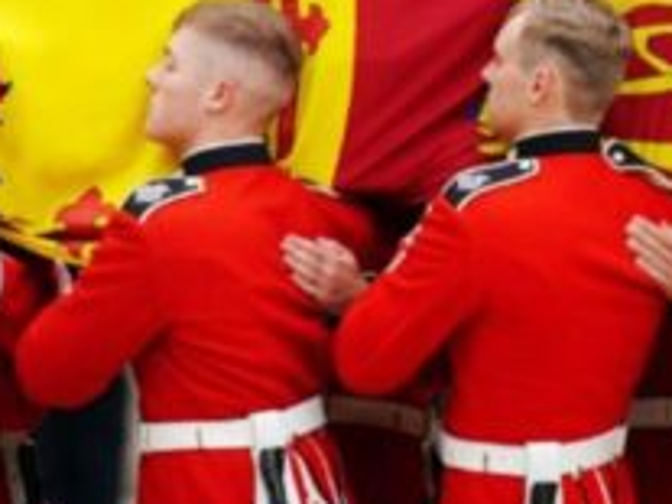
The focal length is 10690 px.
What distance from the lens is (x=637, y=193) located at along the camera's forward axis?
1772cm

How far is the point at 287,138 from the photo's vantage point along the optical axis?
18.1 meters

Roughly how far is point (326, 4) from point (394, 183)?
33 centimetres

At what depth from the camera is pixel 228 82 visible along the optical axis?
17.8 metres

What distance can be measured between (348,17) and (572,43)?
0.57m

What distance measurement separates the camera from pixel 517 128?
17.7 m

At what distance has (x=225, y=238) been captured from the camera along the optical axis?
1766 centimetres

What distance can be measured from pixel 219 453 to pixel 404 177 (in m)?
0.67

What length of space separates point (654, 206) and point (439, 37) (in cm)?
53

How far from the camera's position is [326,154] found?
18.1m

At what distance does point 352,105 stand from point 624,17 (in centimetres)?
51

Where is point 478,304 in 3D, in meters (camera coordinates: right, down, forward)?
(0.23, 0.09, 17.52)

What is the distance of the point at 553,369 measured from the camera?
1757cm

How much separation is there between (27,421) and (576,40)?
1523mm

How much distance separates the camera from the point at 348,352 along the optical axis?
17457 mm

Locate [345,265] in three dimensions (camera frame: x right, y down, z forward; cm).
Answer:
(2, 2, 1780)

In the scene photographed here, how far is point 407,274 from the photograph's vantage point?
17.5m

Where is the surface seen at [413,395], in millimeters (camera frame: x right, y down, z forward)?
(133, 244, 18239)
